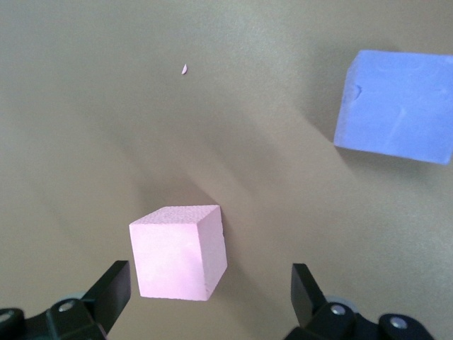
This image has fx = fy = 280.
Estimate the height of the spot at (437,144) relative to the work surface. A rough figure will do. Its height is 6 cm.
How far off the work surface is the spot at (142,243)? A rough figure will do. Its height is 6 cm.
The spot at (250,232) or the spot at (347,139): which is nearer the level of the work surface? The spot at (250,232) is lower.
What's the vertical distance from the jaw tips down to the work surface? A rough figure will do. The tips are 10 cm up.
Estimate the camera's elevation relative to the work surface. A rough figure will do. The camera is at 24 cm.
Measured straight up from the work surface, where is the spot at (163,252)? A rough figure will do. It's 6 cm up.
